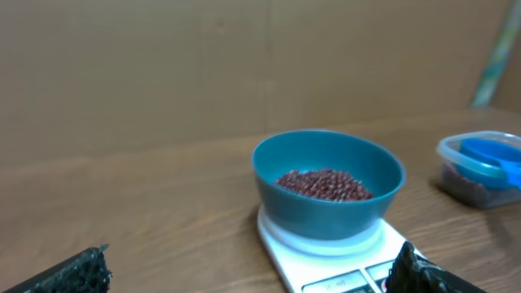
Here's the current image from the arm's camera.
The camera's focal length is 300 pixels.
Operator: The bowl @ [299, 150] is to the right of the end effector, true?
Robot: Yes.
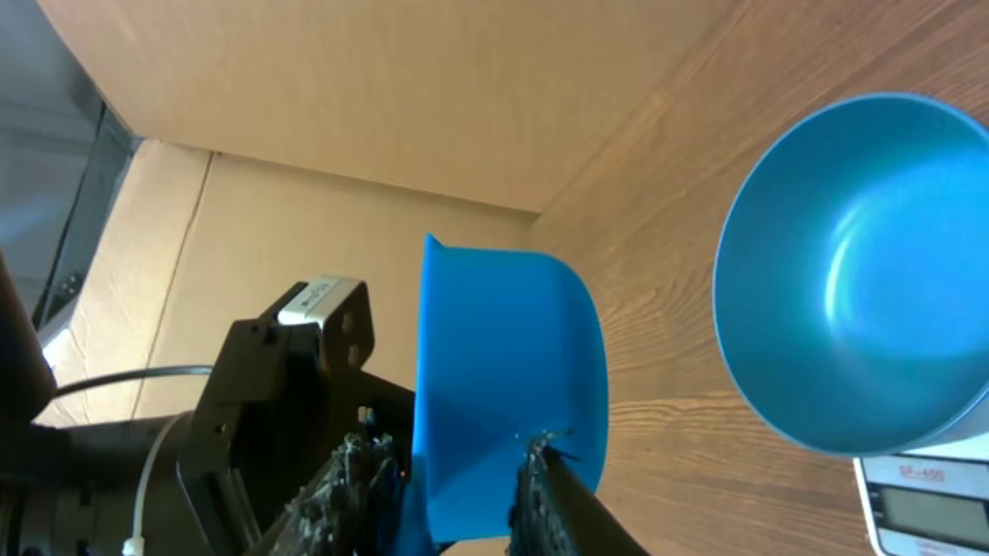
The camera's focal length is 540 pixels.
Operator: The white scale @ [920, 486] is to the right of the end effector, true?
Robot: Yes.
